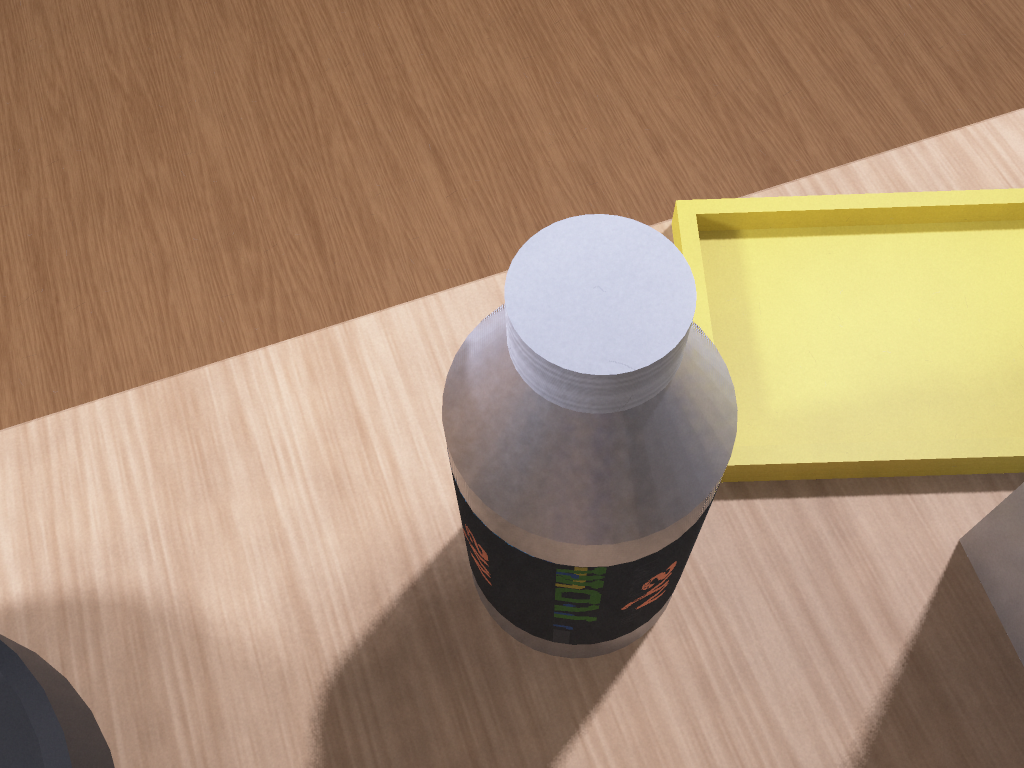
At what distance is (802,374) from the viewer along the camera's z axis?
28.9cm

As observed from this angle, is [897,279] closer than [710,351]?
No

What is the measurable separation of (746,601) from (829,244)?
0.118m

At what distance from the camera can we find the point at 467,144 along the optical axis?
1.344 metres

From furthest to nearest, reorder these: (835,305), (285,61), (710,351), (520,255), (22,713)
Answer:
(285,61) → (835,305) → (22,713) → (710,351) → (520,255)

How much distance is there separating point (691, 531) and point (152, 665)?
14.9 cm

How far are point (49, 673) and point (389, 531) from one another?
90 mm

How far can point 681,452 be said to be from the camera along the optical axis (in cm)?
17.3

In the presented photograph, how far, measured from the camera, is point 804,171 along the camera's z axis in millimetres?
1309

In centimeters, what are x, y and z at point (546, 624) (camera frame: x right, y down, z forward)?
(0.8, 5.6, 23.0)

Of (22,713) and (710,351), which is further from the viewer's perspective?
(22,713)

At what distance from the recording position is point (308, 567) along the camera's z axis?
0.269 meters

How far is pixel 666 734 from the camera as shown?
9.70 inches

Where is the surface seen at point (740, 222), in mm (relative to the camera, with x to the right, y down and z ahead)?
(71, -50, 311)

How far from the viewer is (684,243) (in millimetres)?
301

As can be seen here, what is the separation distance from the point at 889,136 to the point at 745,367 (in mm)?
1177

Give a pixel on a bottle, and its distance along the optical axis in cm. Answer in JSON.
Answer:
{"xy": [587, 436], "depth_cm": 16.5}

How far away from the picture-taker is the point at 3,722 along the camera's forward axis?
0.218m
